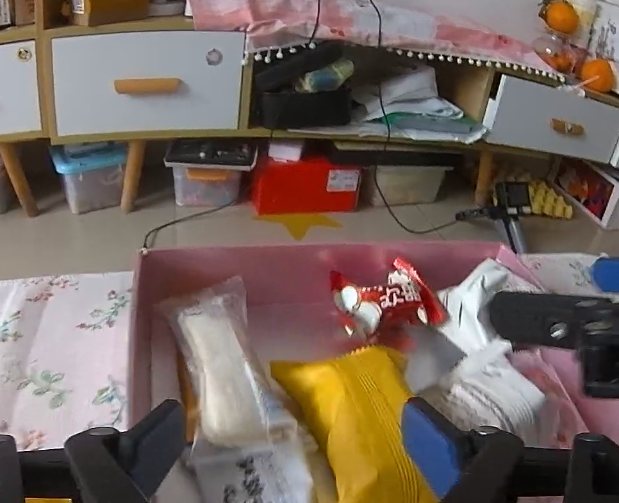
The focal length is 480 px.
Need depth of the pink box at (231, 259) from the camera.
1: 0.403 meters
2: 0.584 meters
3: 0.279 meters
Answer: 3
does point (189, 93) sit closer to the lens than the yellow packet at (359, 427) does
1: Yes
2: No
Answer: 2
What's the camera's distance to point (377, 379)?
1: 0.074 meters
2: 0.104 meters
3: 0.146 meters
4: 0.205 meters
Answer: 4
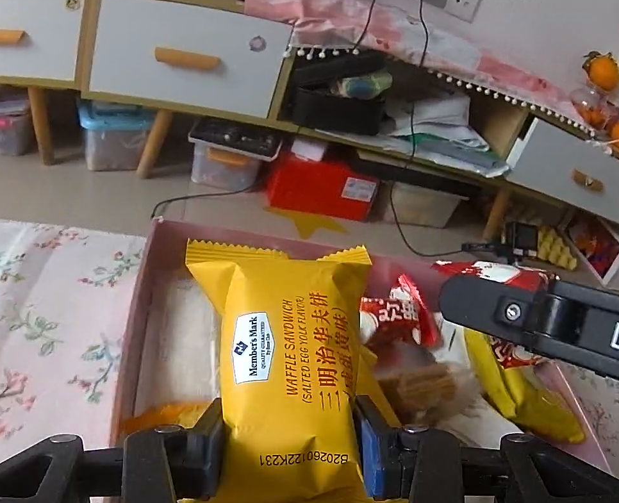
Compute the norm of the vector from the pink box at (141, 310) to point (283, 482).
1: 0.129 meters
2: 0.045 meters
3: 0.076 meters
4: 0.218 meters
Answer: 1
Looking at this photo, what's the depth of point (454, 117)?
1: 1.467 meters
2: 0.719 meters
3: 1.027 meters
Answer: 3
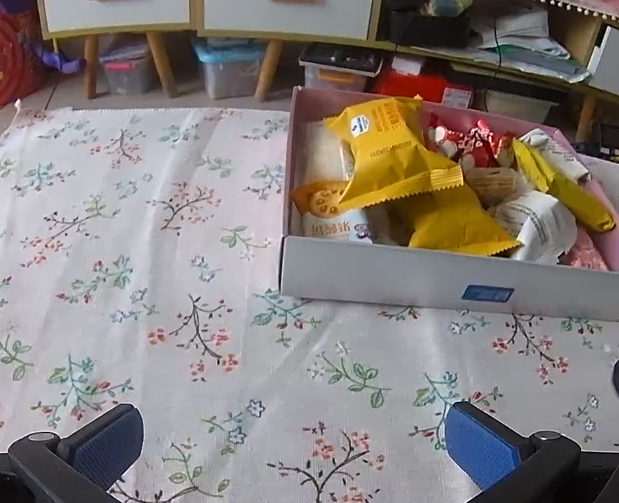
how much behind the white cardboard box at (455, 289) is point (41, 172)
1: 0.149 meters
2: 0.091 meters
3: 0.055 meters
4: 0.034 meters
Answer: 2
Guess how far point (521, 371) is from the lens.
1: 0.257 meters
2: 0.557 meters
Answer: 1
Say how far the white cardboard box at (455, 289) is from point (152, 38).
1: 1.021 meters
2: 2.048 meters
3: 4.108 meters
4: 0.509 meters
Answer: 1
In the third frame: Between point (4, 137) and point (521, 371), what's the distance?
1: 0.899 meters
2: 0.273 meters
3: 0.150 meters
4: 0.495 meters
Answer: 4
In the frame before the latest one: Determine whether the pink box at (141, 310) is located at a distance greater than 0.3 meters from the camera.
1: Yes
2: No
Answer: 2
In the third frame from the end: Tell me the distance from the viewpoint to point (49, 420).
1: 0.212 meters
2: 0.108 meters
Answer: 1
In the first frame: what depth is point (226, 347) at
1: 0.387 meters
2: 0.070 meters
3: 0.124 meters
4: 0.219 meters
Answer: 4
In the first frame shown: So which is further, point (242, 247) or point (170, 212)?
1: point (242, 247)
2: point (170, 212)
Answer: 2
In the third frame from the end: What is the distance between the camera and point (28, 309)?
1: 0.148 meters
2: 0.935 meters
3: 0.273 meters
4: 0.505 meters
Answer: 3
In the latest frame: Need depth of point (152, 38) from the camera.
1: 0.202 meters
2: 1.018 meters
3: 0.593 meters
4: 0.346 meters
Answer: 2
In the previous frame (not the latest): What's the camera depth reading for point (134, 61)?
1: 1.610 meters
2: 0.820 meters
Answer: 2
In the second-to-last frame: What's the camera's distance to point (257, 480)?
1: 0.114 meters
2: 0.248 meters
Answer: 1
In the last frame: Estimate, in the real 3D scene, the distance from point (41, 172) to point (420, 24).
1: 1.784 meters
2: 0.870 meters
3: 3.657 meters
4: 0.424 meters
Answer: 2
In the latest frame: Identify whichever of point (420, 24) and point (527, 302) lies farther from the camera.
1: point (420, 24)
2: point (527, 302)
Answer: 1
